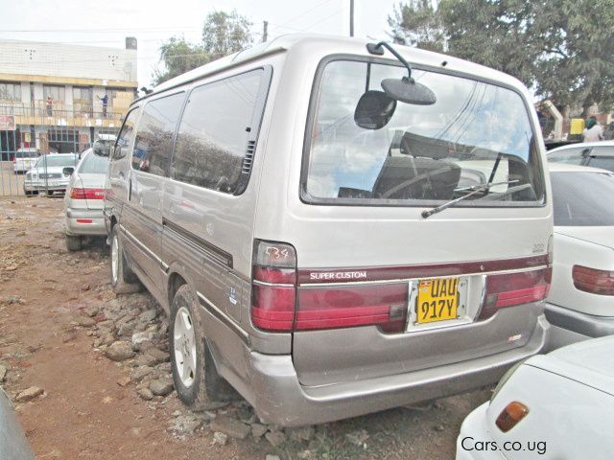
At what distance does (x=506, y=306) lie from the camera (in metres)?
2.56

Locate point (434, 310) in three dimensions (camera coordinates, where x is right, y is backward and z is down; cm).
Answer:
(61, -232, 39)

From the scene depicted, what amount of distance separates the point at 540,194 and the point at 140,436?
2.65 m

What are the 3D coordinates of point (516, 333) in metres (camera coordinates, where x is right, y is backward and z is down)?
(1.16, -2.68, 0.57)

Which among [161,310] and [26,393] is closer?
[26,393]

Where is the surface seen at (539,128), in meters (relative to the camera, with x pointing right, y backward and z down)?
(1.34, -2.80, -0.58)

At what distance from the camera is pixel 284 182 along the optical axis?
6.63ft

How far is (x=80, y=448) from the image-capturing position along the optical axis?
2662 millimetres

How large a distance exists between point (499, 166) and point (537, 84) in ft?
57.9

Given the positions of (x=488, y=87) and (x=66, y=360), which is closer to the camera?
(x=488, y=87)

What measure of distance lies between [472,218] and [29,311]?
14.3ft

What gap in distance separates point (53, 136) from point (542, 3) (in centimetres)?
2943

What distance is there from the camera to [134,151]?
4.42 meters

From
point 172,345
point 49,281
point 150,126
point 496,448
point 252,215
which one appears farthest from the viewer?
point 49,281

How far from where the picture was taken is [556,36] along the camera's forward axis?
16859 mm

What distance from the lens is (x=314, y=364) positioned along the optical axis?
2111 mm

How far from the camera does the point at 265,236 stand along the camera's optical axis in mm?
2025

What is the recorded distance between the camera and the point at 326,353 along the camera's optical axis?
2115 millimetres

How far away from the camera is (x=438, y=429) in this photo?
2.87 meters

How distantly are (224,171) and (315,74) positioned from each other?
0.69m

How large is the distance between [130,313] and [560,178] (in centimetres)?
393

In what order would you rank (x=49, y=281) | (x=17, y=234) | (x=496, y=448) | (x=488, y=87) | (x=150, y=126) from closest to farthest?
(x=496, y=448)
(x=488, y=87)
(x=150, y=126)
(x=49, y=281)
(x=17, y=234)

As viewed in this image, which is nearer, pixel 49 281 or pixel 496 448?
pixel 496 448
